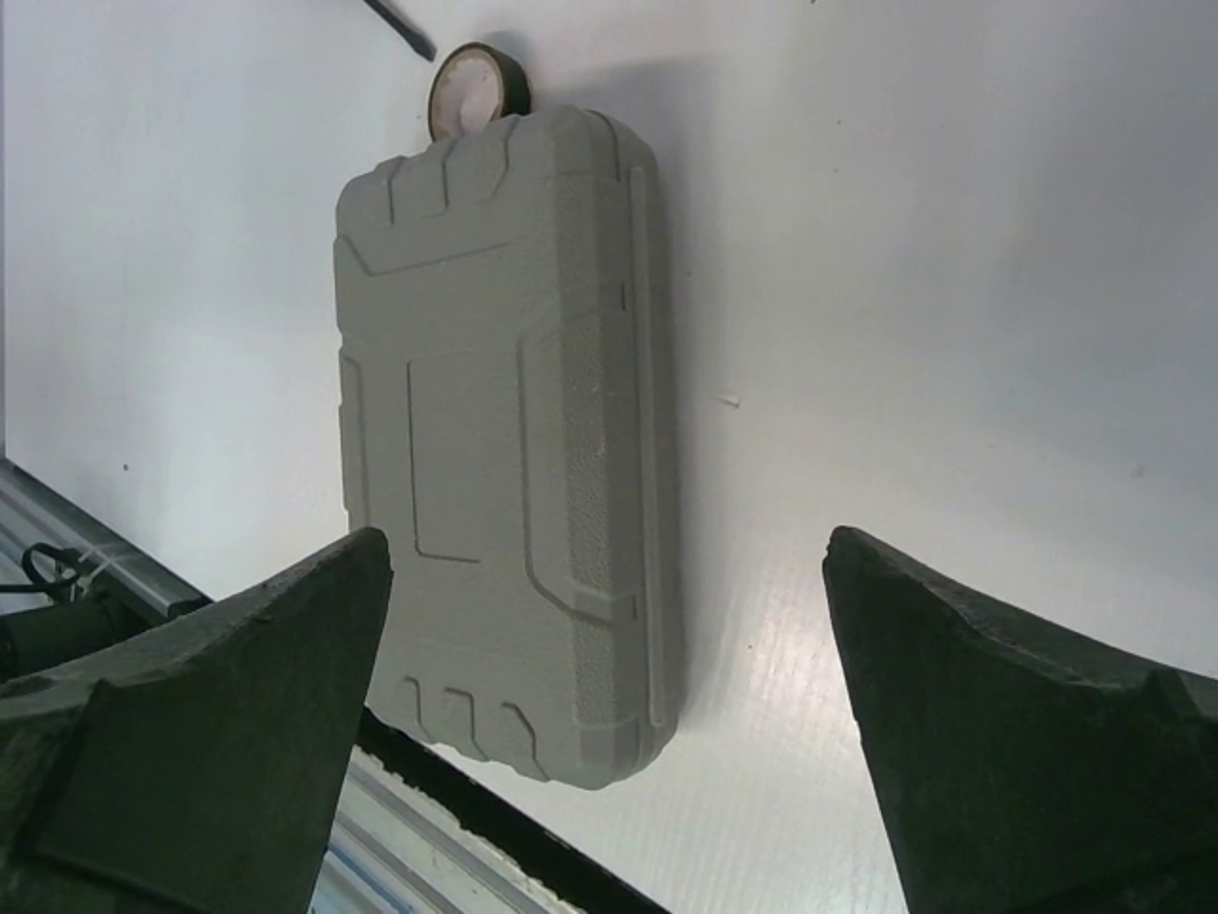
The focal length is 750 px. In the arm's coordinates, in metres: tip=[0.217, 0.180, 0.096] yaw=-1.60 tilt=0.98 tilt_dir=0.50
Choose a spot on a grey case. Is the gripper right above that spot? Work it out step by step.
Grey case: at (501, 275)
Going straight down, the gripper lands at: (783, 492)
Error right in the picture ≈ -0.068 m
Error up in the picture ≈ 0.063 m
Picture right, in the arm's axes = (cos(yaw), sin(yaw)) = (cos(-1.60), sin(-1.60)) = (-0.029, -1.000)
Picture up, in the arm's axes = (-sin(yaw), cos(yaw)) = (1.000, -0.029)
Move = error right · picture right + error up · picture up = -0.068 · (-0.029, -1.000) + 0.063 · (1.000, -0.029) = (0.065, 0.066) m
New position = tip + move = (0.217, 0.180) + (0.065, 0.066) = (0.282, 0.246) m
Distance to move = √(0.065² + 0.066²) = 0.093 m
Lined up (within 0.02 m)? 0.093 ≥ 0.02, so no
